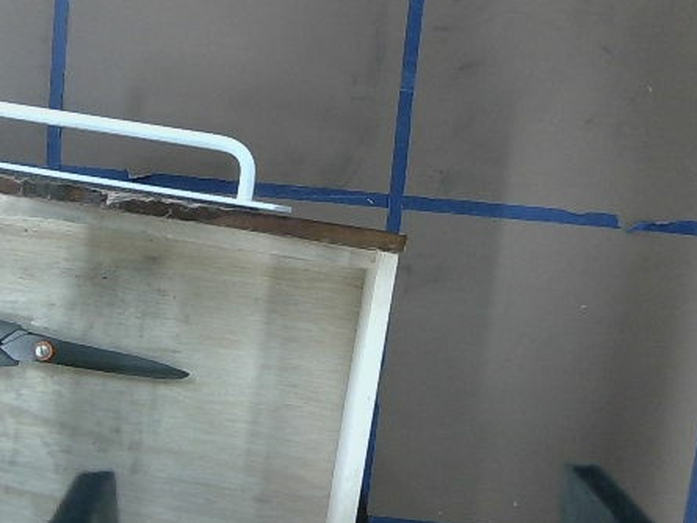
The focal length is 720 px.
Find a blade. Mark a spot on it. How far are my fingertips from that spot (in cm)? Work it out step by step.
Where the fingertips would meet: pixel (333, 483), depth: about 16.0 cm
Blade: pixel (30, 348), depth: about 39.1 cm
Ahead = object depth - fingertip depth = 39.1 - 16.0 = 23.1 cm
Right of the fingertips: about -14.8 cm
Down from the fingertips: about 1.4 cm
Distance = sqrt(ahead^2 + right^2 + down^2) = sqrt(23.1^2 + (-14.8)^2 + 1.4^2) = 27.5 cm
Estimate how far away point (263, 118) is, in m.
0.50
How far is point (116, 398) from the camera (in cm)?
39.8
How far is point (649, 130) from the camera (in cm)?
49.1
